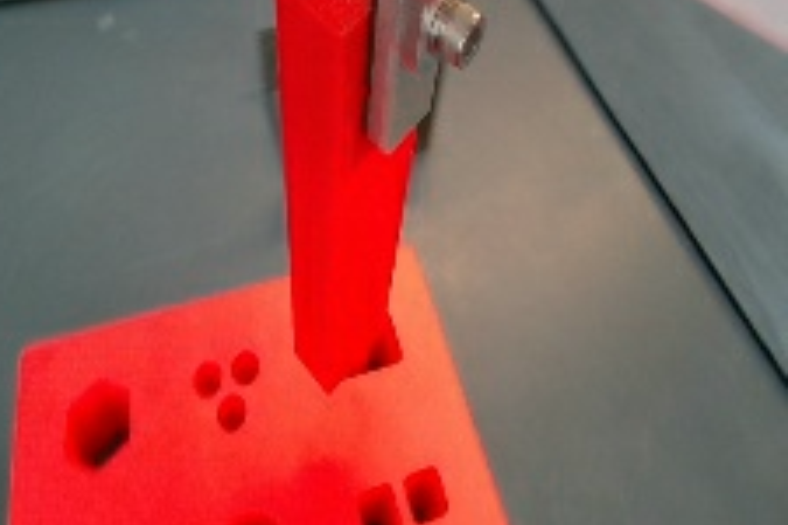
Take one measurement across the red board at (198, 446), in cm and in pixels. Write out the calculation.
Actual span ≈ 23.2 cm
Edges: (15, 446), (478, 446)
Apparent span = 478 − 15 = 463 px
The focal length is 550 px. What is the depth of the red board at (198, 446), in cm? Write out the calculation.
Depth = focal length × actual span ÷ apparent span = 550 × 23.2 ÷ 463 = 27.6 cm
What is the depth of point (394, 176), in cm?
17.1
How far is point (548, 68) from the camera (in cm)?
51.1
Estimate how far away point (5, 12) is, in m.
0.514
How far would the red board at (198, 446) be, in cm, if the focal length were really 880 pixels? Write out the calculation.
Depth = focal length × actual span ÷ apparent span = 880 × 23.2 ÷ 463 = 44.1 cm
